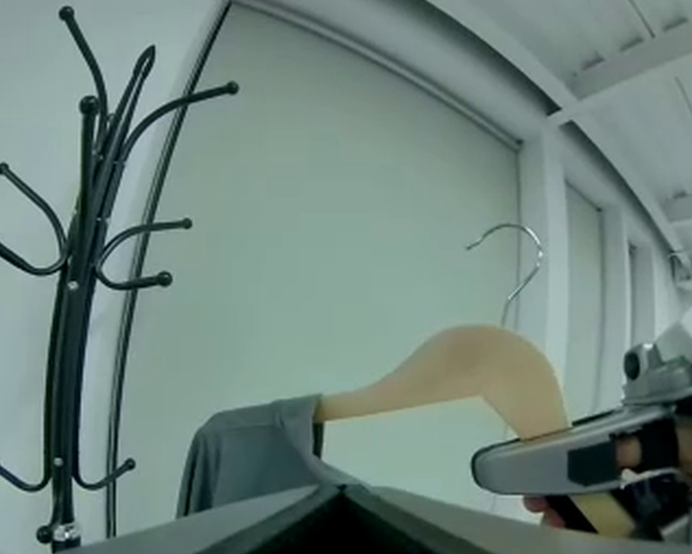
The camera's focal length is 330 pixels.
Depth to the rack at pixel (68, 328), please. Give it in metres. ~0.370 m
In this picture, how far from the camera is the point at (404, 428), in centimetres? ~107.0 cm
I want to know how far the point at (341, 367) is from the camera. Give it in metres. ~1.035 m
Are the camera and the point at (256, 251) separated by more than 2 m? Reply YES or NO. NO
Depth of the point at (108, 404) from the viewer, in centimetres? ~71.5 cm
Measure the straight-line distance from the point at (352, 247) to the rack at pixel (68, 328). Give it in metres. ~0.870 m
